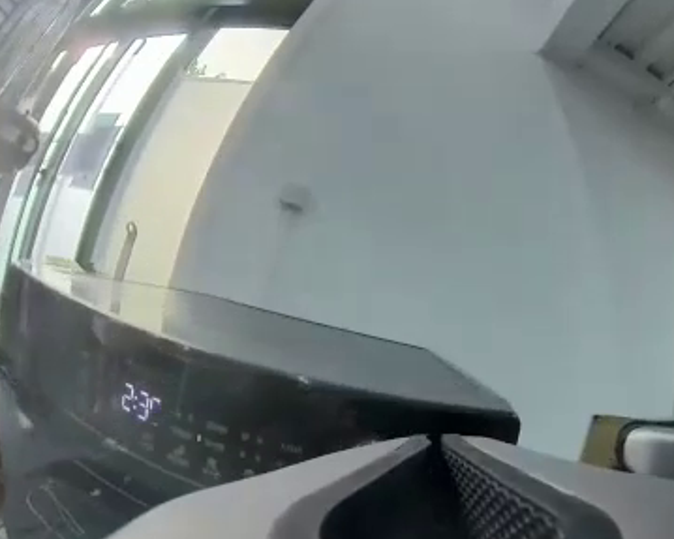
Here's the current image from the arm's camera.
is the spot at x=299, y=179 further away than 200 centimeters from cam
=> no
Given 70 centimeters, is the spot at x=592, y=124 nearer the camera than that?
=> no
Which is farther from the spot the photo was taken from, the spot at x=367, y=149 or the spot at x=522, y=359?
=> the spot at x=367, y=149
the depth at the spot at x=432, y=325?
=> 88.4 centimeters
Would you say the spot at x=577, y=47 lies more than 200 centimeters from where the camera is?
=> no
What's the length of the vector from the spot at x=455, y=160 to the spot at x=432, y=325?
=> 62.0 centimeters
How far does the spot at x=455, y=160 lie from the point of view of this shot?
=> 96.0 centimeters
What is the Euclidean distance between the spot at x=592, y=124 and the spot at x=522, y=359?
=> 118.1 centimeters
